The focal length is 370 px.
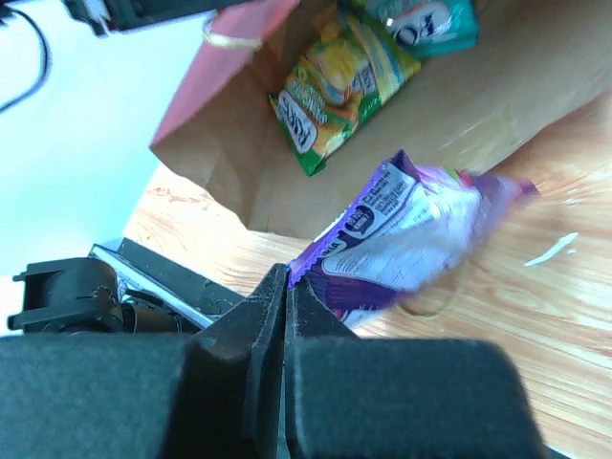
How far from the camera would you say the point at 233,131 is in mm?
382

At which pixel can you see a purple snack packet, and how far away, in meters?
(411, 234), 0.144 meters

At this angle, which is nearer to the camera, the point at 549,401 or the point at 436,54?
the point at 549,401

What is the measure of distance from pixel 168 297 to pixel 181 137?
216mm

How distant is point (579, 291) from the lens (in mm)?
216

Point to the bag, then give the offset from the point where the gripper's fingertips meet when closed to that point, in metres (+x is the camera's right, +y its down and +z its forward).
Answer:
(516, 86), offset (0.174, -0.130, 0.139)

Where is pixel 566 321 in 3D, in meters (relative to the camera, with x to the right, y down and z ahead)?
(0.153, 0.055, 0.214)

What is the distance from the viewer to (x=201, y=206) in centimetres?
48.6

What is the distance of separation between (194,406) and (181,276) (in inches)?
17.72

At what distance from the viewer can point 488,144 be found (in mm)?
279

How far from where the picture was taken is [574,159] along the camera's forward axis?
247 mm

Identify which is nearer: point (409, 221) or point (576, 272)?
point (409, 221)

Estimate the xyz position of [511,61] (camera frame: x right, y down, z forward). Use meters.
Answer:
(0.170, -0.135, 0.301)

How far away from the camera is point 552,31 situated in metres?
0.292

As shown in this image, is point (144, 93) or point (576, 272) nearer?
point (576, 272)

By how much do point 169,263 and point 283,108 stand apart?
246mm

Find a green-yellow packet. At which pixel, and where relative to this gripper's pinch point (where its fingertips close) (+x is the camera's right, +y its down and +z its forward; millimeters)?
(339, 86), offset (43, -161, 225)

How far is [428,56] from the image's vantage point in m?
0.355

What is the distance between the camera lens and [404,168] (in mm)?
132

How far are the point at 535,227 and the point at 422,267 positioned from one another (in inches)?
5.20
